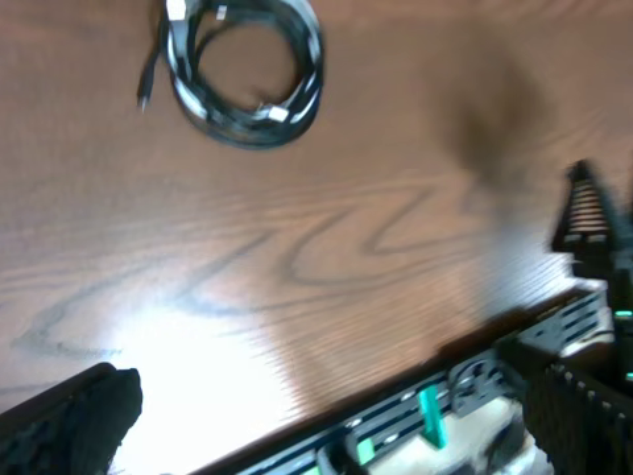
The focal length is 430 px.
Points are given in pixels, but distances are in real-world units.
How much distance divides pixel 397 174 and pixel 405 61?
4.78 inches

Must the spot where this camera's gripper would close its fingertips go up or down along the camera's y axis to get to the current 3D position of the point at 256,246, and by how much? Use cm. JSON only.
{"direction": "up", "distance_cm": 2.6}

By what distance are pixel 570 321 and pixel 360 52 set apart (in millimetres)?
459

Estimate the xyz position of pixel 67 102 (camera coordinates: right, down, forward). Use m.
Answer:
(-0.187, -0.102, 0.330)

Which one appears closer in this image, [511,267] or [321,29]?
[321,29]

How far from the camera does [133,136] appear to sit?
0.350 metres

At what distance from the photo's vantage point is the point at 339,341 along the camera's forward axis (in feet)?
1.472

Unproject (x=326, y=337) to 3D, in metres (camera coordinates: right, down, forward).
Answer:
(0.011, 0.102, 0.441)

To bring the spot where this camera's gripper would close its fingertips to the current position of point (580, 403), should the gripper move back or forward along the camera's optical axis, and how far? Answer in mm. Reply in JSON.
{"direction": "back", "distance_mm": 21}

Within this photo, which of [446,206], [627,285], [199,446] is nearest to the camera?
[627,285]

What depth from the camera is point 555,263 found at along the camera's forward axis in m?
0.590

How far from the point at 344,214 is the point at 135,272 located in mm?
202

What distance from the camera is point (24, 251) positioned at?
0.326m

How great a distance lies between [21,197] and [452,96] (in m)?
0.429

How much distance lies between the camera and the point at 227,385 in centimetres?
40.1

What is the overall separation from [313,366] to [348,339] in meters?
0.047

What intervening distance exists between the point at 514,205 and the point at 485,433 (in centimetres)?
29.9

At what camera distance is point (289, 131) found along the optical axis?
0.399 m

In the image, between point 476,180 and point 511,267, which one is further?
point 511,267

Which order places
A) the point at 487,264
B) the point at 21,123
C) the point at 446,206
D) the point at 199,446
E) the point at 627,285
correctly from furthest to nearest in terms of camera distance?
1. the point at 487,264
2. the point at 446,206
3. the point at 199,446
4. the point at 627,285
5. the point at 21,123

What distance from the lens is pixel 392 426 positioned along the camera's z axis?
1.526 ft

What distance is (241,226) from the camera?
0.394 meters

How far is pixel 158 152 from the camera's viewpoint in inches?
14.13

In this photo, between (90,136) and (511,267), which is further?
(511,267)

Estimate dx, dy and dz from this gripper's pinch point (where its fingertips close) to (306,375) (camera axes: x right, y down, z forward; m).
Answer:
(-0.013, 0.106, 0.340)

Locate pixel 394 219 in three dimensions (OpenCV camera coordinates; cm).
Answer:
(8.6, -1.9, 46.5)

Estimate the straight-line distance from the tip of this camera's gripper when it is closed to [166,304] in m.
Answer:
0.307
